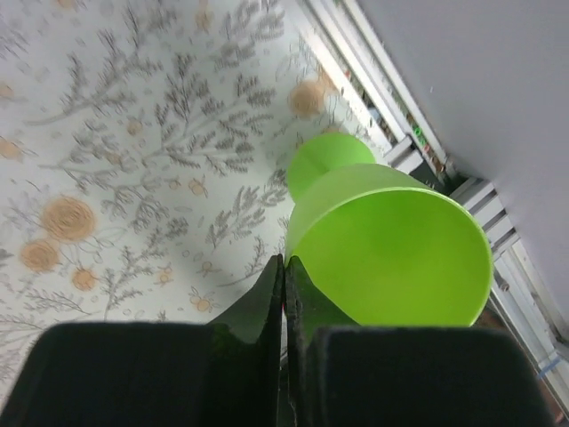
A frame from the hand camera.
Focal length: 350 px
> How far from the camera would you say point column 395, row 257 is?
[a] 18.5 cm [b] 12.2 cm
[a]
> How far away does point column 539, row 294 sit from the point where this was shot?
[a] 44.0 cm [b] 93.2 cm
[a]
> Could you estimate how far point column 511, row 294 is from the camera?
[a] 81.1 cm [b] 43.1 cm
[b]
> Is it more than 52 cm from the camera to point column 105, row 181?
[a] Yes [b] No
[b]
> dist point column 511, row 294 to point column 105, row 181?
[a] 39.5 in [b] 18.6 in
[b]
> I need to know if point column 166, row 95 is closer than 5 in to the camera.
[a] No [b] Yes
[a]
